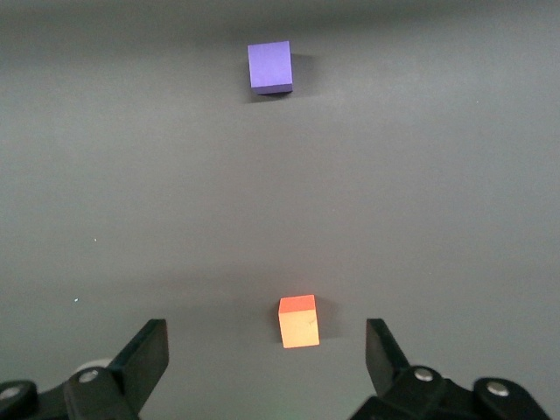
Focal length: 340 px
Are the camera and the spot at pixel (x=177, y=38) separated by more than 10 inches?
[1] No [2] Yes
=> 2
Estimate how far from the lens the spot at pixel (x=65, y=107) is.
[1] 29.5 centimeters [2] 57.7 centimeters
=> 2
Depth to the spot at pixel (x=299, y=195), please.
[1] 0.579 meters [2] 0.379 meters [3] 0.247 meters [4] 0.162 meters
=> 1
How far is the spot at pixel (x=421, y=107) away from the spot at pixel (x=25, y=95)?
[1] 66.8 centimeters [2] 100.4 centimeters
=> 1
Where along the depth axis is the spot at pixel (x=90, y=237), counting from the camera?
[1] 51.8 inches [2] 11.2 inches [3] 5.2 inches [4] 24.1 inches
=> 4
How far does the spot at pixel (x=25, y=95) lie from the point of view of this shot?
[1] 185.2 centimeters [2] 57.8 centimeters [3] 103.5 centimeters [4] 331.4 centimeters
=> 2
